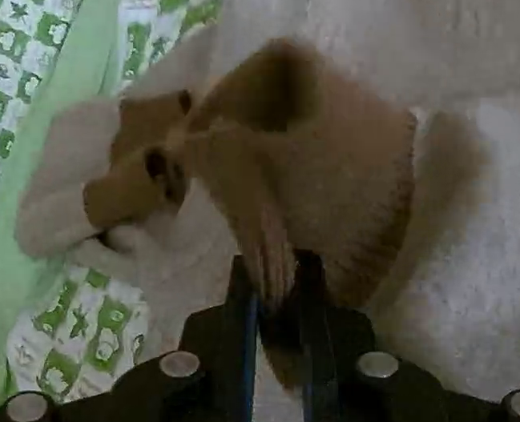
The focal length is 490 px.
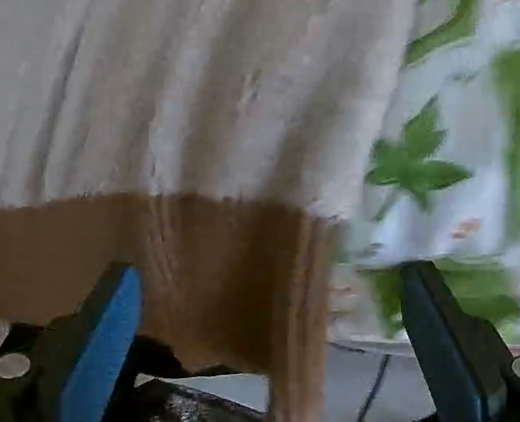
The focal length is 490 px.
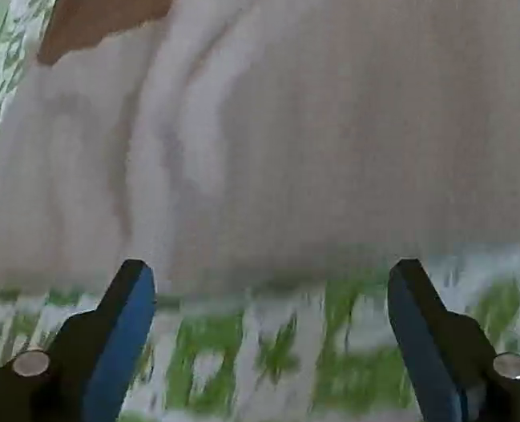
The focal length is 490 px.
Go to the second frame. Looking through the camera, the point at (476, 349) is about 8.1 cm away.
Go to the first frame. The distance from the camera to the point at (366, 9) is 17.4 cm.
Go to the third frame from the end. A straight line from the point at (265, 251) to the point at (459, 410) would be 5.2 cm long.
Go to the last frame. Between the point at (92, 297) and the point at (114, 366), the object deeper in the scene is the point at (92, 297).
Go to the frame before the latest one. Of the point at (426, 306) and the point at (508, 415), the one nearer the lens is the point at (508, 415).
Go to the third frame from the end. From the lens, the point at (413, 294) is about 13.0 cm away.
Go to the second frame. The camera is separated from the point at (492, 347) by 8.1 cm.
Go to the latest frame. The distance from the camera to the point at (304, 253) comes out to 17.8 cm.
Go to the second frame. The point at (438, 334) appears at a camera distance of 8.9 cm.
